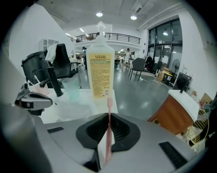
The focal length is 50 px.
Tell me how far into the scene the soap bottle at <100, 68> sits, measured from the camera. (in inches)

roughly 6.3 inches

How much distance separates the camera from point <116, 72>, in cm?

roughly 282.8 centimetres

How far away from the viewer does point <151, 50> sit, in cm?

roughly 317.0 centimetres

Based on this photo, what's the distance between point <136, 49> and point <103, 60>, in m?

roughly 6.932 metres

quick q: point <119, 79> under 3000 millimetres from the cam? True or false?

true

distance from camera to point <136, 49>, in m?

roughly 4.659 metres

